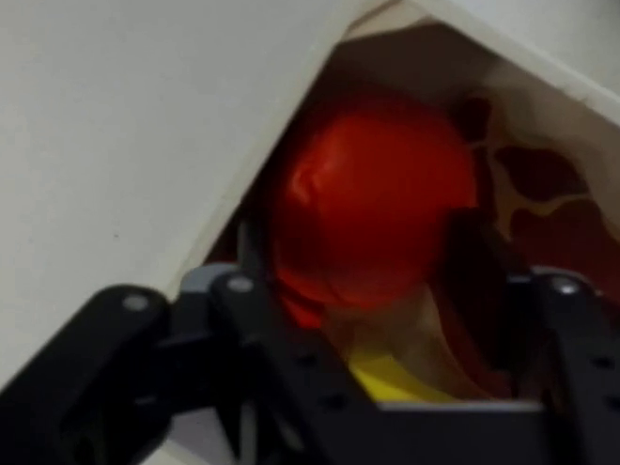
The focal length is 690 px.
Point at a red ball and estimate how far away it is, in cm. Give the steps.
Pixel: (373, 180)
Endpoints: (372, 90), (372, 307)
Size in the image = 307 − 90 = 217 px
Actual size ≈ 5.4 cm
Depth = focal length × actual size / size in the image = 690 × 5.4 / 217 = 17.2 cm
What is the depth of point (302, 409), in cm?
8.6
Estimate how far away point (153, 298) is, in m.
0.12
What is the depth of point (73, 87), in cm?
22.7
